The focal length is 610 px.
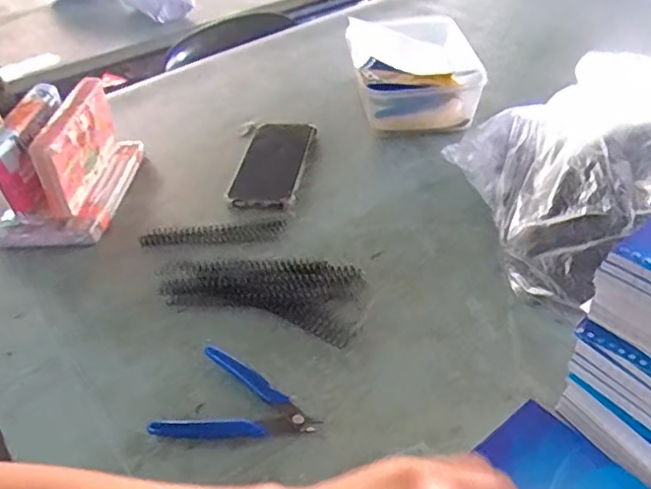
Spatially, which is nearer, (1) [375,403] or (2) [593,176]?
(1) [375,403]

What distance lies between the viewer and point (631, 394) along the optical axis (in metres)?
0.389

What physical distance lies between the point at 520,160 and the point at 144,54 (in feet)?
4.874

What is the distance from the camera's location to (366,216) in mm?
686

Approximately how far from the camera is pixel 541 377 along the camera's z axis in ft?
1.650

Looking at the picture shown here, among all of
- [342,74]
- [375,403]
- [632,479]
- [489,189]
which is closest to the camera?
[632,479]

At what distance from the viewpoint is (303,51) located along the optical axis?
1083 mm

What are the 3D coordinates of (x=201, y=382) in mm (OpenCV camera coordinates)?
(-107, 118, 523)

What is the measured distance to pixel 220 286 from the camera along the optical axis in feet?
1.957

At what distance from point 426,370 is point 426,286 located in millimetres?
106

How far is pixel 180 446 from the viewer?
1.555 ft

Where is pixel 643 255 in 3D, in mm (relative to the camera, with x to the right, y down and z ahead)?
(173, 6, 332)

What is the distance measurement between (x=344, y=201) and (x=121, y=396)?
0.324 m

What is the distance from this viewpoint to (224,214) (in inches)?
27.83

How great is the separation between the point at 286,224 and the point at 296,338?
0.572 feet

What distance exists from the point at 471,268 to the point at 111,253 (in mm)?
392

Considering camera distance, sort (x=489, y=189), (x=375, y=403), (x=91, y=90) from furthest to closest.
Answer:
1. (x=91, y=90)
2. (x=489, y=189)
3. (x=375, y=403)

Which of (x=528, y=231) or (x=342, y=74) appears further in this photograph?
(x=342, y=74)

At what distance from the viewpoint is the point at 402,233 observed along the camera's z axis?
0.657 meters

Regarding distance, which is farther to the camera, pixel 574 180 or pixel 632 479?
pixel 574 180

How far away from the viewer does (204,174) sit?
767 millimetres

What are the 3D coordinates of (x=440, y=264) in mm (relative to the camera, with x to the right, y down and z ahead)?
(116, 20, 613)

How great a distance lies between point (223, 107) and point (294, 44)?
28.3 centimetres
